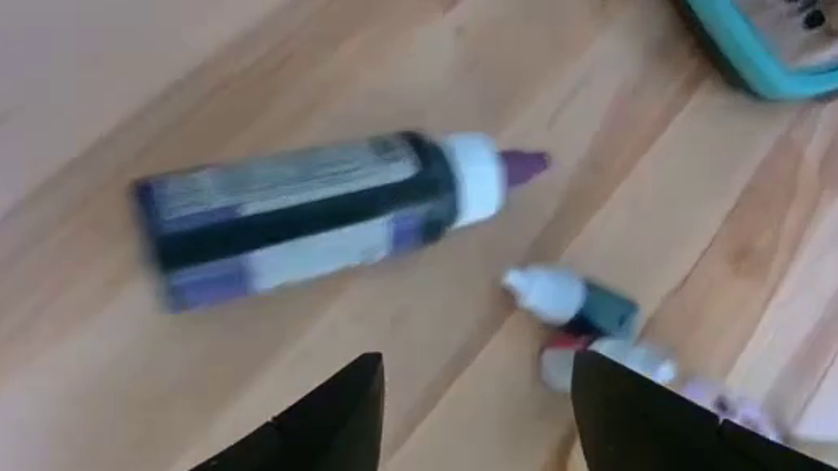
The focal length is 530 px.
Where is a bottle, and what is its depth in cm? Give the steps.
Location: (258, 223)
Edge pixels: (334, 146), (360, 264)
Apparent size = √((360 - 334)² + (264 - 146)²) = 121 px
Actual size ≈ 3.1 cm
Distance from the camera = focal length · actual size / apparent size = 530 · 3.1 / 121 = 13.6 cm
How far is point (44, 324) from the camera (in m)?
0.136
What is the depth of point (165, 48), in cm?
15.4
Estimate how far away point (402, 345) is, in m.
0.168
